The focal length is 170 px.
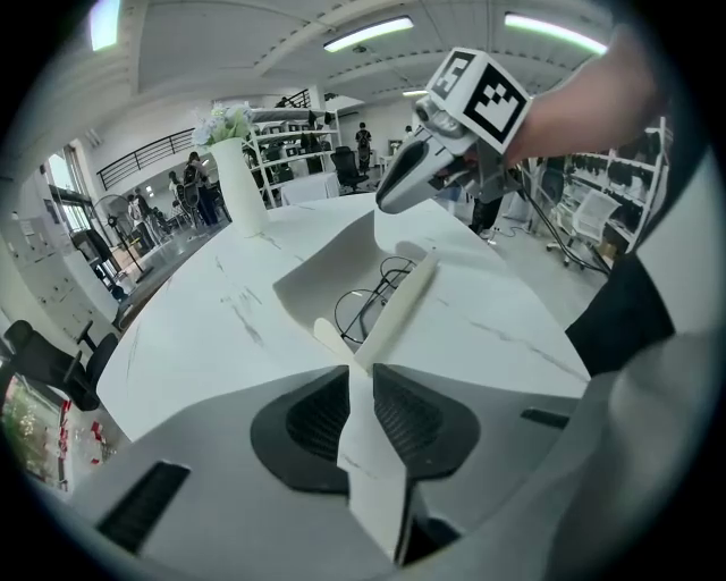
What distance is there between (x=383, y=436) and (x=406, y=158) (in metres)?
0.27

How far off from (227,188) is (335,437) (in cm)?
49.0

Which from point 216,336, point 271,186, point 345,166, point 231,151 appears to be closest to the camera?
point 216,336

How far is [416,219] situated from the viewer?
340mm

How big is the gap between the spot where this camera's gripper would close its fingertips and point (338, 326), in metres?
0.06

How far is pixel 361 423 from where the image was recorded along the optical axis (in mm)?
100

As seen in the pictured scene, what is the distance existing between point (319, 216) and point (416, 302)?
35.8 centimetres

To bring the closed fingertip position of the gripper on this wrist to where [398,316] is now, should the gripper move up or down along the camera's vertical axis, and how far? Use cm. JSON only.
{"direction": "up", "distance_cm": 2.4}

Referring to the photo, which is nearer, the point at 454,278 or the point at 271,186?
the point at 454,278

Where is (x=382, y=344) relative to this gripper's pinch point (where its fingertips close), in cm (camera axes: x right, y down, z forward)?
(1.2, -0.2, 3.4)

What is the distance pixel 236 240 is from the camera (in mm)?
391

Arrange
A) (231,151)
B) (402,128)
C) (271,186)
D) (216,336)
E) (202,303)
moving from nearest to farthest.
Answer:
(216,336), (202,303), (231,151), (271,186), (402,128)

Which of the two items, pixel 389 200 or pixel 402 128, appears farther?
pixel 402 128

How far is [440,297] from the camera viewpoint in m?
0.18

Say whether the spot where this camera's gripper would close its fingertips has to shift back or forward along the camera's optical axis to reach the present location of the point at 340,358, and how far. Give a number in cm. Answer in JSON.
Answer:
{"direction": "forward", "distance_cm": 2.9}

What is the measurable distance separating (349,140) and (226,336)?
5.45 meters

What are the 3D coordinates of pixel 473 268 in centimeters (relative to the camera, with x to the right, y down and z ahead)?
(15.4, -2.3, 20.6)

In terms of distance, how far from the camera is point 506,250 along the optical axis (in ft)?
5.05

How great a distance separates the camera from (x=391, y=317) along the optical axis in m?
0.16

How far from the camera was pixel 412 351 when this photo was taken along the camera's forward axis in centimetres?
13.7

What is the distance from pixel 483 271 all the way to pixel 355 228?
18.0 centimetres

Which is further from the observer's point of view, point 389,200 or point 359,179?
point 359,179

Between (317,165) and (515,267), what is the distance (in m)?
3.94

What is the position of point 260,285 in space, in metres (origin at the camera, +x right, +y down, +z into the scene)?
(-0.145, 0.000, 0.230)

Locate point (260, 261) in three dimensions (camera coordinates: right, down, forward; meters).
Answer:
(-0.180, -0.043, 0.283)

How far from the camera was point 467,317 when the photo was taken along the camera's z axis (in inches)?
6.04

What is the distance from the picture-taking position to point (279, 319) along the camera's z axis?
0.18 meters
